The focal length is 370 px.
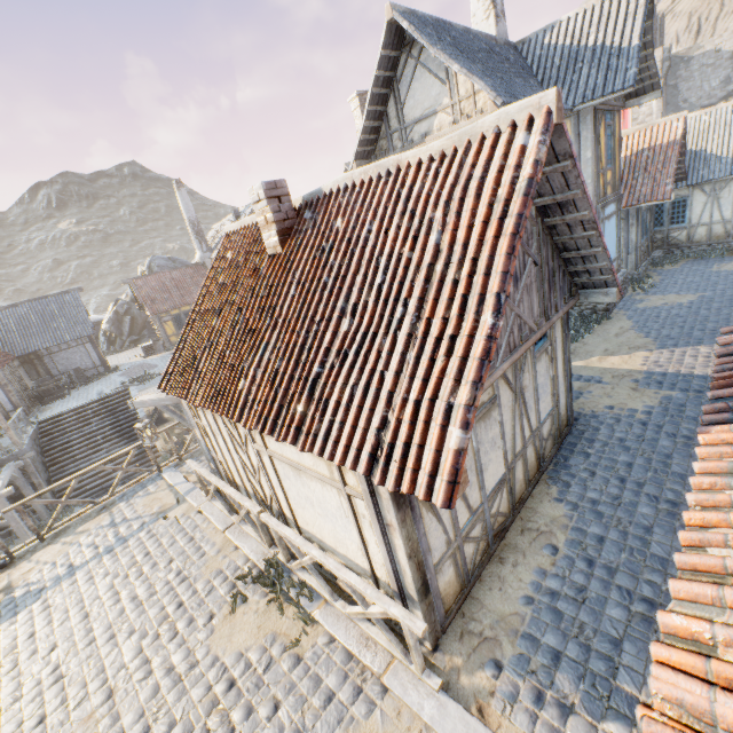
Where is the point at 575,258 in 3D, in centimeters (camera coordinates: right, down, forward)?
(351, -182, 615)

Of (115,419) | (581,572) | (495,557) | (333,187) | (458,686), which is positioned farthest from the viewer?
(115,419)

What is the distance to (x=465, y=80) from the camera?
9.34m

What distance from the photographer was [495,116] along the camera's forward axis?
423 centimetres

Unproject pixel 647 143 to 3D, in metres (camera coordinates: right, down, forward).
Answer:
(12.08, -9.57, 15.75)

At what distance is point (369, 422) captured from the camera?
3910 mm

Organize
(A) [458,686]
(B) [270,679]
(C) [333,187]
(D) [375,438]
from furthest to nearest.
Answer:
1. (C) [333,187]
2. (B) [270,679]
3. (A) [458,686]
4. (D) [375,438]

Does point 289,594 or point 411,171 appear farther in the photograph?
point 289,594

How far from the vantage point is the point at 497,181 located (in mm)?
3959

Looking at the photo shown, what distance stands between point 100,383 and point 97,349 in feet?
11.3

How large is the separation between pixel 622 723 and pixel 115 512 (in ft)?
35.7

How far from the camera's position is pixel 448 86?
9.62 meters

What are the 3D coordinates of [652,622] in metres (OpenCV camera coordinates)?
(3.51, 3.15, 4.50)

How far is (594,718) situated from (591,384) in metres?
7.64

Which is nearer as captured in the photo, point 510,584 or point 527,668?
point 527,668

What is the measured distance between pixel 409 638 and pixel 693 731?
3.28 meters

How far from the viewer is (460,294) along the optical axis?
369cm

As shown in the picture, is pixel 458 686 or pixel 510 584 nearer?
pixel 458 686

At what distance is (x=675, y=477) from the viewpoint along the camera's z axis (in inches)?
252

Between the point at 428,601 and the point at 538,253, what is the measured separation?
199 inches

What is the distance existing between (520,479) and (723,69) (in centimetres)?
5735

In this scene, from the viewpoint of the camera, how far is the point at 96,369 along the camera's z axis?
2619cm

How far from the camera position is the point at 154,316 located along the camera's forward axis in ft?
90.0
